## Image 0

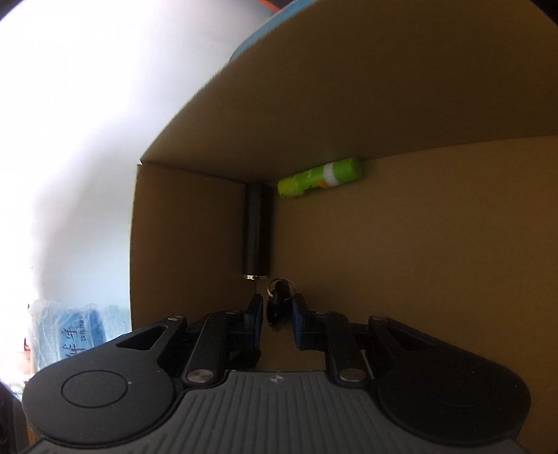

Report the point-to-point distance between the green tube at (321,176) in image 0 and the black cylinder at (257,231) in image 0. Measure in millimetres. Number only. 71
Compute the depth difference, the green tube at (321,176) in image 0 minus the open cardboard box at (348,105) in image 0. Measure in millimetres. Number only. 70
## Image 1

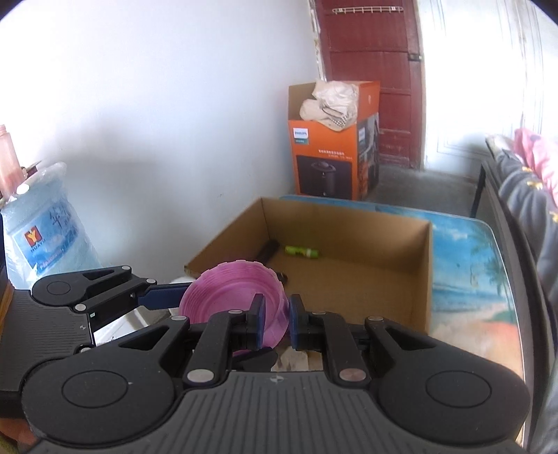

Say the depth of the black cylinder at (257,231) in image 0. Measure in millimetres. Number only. 206
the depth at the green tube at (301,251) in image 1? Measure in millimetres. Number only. 474
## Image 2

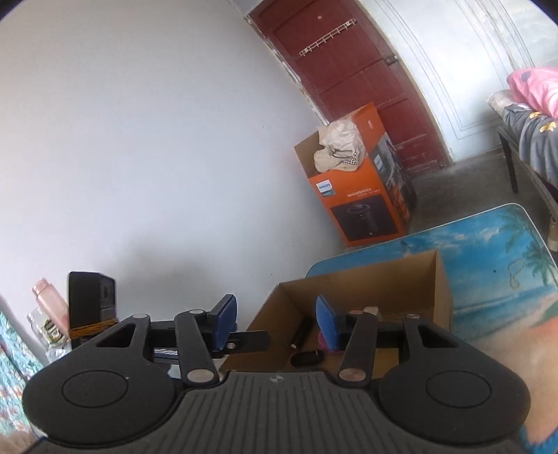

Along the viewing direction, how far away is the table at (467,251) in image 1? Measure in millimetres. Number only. 418
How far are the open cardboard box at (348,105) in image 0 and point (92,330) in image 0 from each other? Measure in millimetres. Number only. 567
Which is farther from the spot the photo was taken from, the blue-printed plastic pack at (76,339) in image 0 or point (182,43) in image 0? point (182,43) in image 0
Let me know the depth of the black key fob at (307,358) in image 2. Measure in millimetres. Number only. 401
